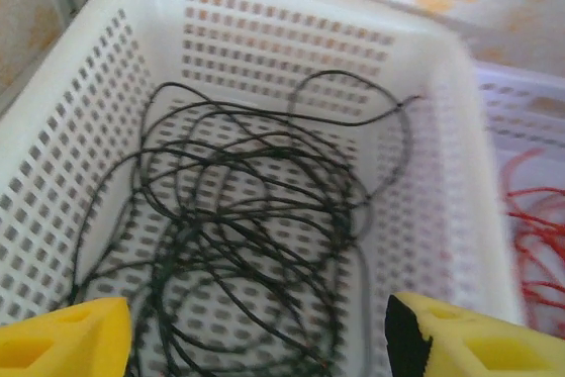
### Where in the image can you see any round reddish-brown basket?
No round reddish-brown basket in view, so I can't say.

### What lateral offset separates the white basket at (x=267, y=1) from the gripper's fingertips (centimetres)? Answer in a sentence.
The lateral offset of the white basket at (x=267, y=1) from the gripper fingertips is 0.7 cm to the right.

